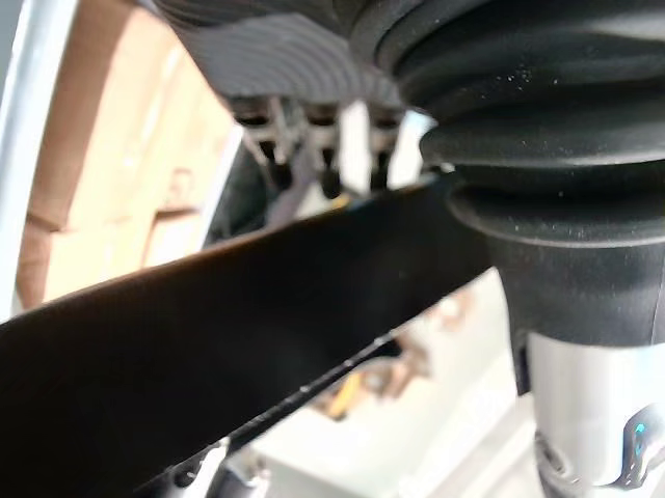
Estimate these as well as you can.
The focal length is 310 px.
### farther from camera: pixel (23, 403) or pixel (479, 246)?
Pixel (479, 246)

### Identify whichever of pixel (205, 480) and pixel (53, 205) lies farther from the camera.
Pixel (53, 205)

### What's the distance between pixel (23, 403) and pixel (114, 306)?
Approximately 3 cm

